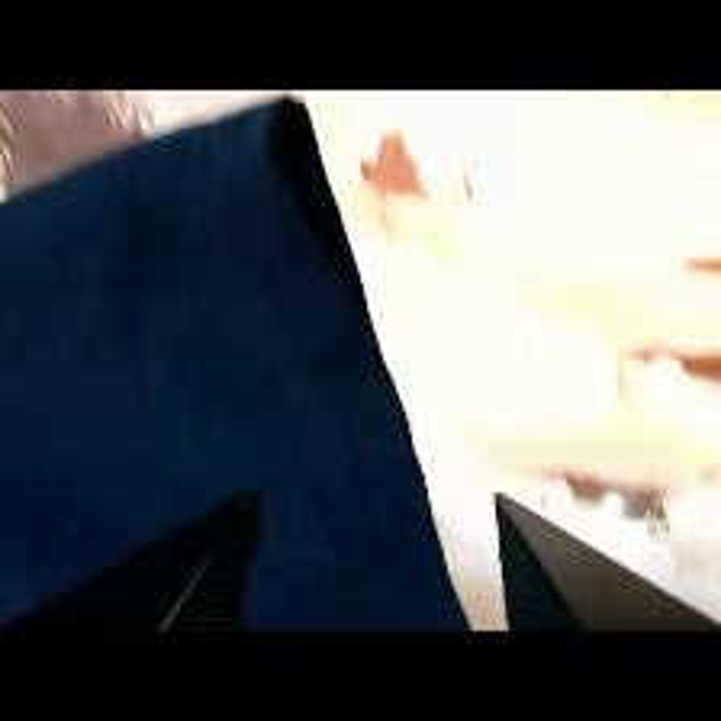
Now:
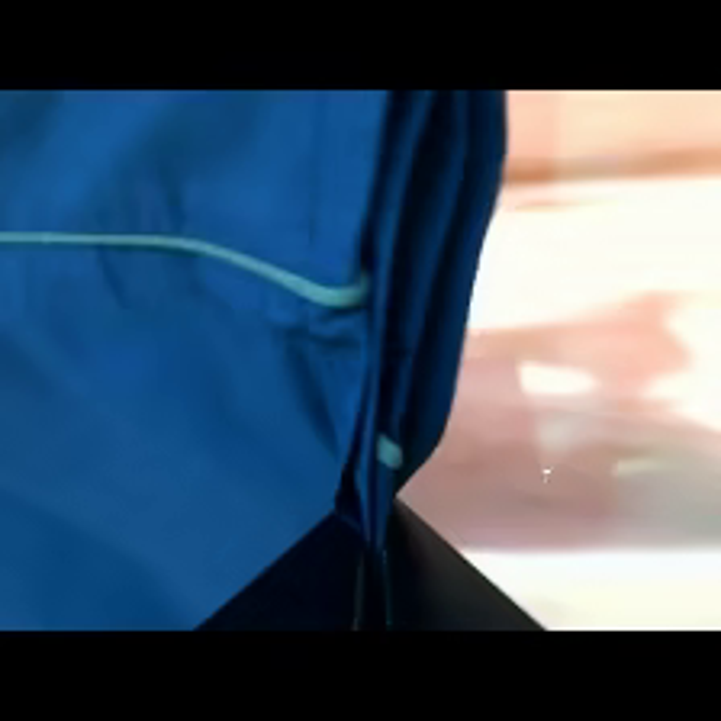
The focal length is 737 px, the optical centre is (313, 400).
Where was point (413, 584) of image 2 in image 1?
on the gripper
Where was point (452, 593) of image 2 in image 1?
on the gripper
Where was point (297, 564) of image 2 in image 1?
on the gripper
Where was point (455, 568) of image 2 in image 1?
on the gripper
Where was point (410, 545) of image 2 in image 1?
on the gripper
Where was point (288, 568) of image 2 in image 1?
on the gripper
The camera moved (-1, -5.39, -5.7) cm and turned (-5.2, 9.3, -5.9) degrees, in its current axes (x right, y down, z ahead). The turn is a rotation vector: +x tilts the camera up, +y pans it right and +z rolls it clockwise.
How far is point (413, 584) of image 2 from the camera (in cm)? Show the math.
In image 1: it moves with the camera, so can't triangulate
Estimated depth ≈ 11.8 cm
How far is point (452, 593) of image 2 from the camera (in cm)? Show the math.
In image 1: it moves with the camera, so can't triangulate
Estimated depth ≈ 11.4 cm
